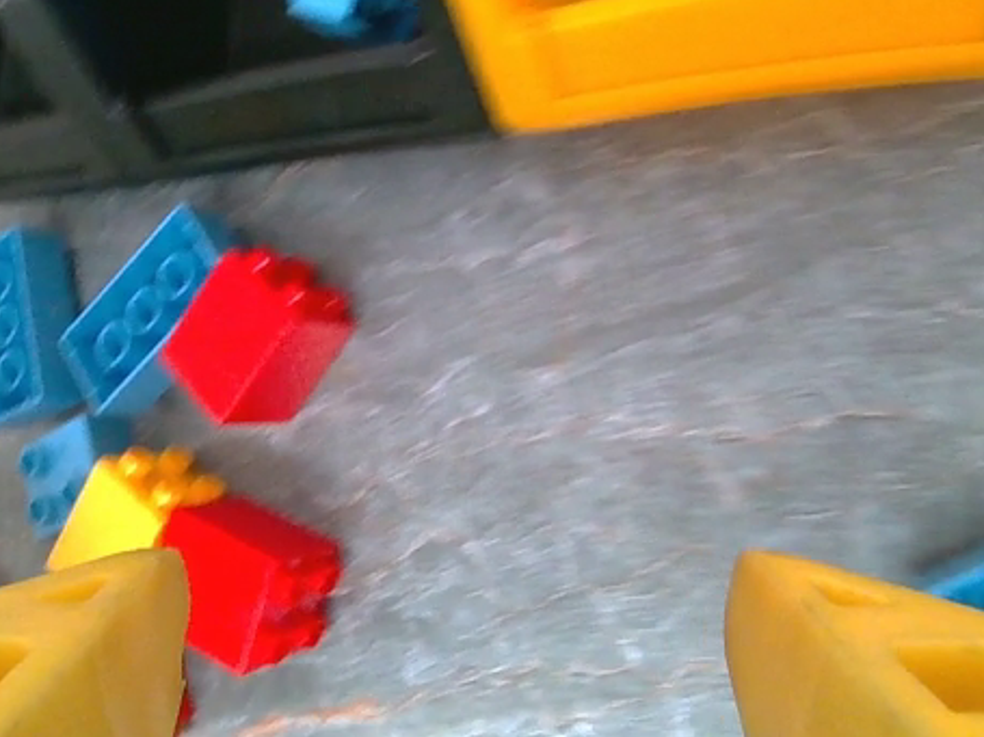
The red lego located at (262, 331) doesn't move. Which way, right or left, does the blue brick located at (18, 282) need to travel in the image to reach it?
right
Does the red lego located at (262, 331) span less than 3 centimetres in width?
nope
